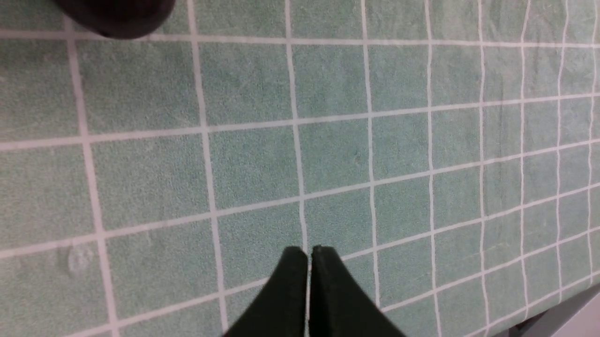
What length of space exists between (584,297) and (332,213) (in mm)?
304

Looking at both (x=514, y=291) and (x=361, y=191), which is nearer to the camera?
(x=361, y=191)

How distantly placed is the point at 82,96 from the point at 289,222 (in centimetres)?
10.8

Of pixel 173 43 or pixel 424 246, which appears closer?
pixel 173 43

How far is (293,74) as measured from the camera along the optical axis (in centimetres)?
20.9

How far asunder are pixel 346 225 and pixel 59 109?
147 mm

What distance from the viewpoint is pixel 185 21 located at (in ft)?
0.589

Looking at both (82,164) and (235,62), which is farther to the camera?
(235,62)

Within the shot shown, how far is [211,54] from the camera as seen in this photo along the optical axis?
18.6 cm

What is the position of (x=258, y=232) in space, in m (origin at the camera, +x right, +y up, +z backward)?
(-0.021, -0.029, -0.208)

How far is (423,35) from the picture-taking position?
0.250m

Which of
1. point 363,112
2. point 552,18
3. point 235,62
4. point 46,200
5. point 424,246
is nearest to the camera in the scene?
point 46,200

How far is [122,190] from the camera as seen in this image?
0.174 meters

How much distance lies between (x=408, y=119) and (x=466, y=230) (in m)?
0.093

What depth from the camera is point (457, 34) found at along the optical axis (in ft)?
0.866

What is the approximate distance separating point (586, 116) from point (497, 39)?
0.432 feet

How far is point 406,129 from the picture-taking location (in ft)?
0.820

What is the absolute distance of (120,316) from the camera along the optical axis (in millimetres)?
178

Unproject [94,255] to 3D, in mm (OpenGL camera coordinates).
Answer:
(-83, -33, -171)

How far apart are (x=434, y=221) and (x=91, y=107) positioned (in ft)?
0.672

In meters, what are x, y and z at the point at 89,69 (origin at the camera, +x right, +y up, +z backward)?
(-0.081, 0.040, -0.163)

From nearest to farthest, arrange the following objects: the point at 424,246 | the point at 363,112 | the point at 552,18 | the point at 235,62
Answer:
the point at 235,62 < the point at 363,112 < the point at 424,246 < the point at 552,18

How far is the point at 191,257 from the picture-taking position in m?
0.191
